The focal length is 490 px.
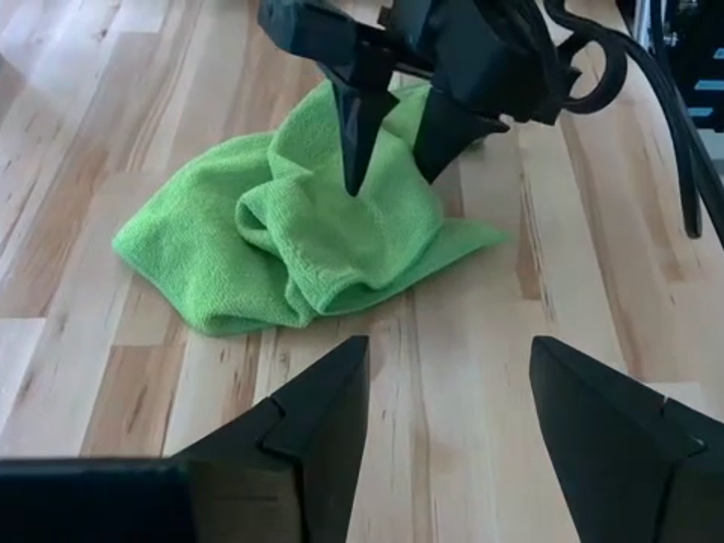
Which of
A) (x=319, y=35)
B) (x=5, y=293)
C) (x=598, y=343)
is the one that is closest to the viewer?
(x=319, y=35)

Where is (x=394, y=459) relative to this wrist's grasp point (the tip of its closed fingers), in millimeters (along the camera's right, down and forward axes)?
(-4, 82, 156)

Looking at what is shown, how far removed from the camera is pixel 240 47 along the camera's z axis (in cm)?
44.8

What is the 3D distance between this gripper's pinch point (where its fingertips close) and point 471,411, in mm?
181

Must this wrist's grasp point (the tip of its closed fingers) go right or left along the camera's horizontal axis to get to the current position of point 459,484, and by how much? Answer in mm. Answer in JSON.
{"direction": "right", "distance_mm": 30}

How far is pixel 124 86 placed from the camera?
1.393 ft

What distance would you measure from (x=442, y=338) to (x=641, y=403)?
22.9 cm

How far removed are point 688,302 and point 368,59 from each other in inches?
9.91

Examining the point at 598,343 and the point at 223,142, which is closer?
the point at 598,343

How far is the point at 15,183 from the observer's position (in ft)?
1.22

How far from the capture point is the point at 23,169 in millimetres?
379

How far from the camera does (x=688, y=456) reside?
0.178ft

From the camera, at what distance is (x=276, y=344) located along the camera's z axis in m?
0.30

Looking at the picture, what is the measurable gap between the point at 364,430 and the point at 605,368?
1.86 inches

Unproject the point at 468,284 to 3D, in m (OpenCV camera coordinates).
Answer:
(0.070, 0.008, 0.314)

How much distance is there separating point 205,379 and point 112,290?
9.0 cm

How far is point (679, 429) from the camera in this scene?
0.06m

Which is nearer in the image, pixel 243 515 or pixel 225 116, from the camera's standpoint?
pixel 243 515

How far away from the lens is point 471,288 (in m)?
0.31

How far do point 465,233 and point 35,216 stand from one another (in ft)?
0.96

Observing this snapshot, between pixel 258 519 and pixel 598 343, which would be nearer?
pixel 258 519

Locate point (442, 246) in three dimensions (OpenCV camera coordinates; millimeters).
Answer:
(52, -16, 311)

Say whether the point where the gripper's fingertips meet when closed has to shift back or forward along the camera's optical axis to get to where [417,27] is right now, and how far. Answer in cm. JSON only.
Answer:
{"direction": "forward", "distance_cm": 13.0}

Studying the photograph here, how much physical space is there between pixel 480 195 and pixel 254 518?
0.33 meters

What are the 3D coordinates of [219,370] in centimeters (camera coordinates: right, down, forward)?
(-8.2, 5.8, 29.5)

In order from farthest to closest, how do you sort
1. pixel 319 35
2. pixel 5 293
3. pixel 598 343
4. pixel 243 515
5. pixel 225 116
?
pixel 225 116 → pixel 5 293 → pixel 598 343 → pixel 319 35 → pixel 243 515

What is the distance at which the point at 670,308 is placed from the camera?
0.30m
